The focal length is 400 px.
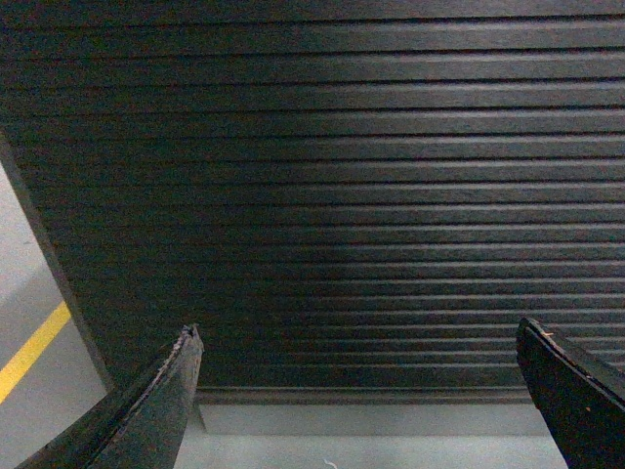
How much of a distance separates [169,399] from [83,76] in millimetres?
339

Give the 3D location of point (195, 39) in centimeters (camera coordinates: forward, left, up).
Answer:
(30.7, 9.8, 16.0)

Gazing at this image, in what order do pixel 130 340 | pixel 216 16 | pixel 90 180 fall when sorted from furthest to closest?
pixel 130 340 > pixel 90 180 > pixel 216 16

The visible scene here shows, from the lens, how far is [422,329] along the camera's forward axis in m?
0.464

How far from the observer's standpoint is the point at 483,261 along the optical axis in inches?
16.29

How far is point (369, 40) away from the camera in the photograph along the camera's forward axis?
0.306 meters

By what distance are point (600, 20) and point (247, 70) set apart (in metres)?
0.275

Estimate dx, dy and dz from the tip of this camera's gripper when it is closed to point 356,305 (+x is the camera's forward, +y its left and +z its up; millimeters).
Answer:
(344, -31, -47)

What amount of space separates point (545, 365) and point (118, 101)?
1.193ft

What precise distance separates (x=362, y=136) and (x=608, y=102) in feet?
0.679

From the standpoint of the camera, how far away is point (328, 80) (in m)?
0.323

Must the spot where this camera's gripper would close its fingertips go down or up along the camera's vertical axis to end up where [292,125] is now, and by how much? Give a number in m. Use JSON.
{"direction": "up", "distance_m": 0.125}

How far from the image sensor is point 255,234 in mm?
390

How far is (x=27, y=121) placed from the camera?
0.345 m

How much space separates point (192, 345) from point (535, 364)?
0.080 m

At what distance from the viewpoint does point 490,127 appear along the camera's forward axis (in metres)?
0.344

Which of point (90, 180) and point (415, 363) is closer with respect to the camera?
point (90, 180)

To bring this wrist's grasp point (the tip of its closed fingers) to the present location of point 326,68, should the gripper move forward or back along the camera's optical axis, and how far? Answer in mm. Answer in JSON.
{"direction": "forward", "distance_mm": 217}

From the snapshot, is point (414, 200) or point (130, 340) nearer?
point (414, 200)

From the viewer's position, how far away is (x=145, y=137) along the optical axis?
0.345m

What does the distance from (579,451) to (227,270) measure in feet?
1.225

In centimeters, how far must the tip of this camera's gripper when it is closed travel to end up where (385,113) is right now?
27.6

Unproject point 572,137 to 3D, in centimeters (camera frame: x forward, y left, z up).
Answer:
(34.7, -22.2, 9.4)

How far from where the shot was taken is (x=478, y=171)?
1.184ft

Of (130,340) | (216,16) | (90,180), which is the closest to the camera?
(216,16)

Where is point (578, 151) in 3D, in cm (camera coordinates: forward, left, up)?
(35.3, -23.1, 8.3)

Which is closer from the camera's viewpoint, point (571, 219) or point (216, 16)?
point (216, 16)
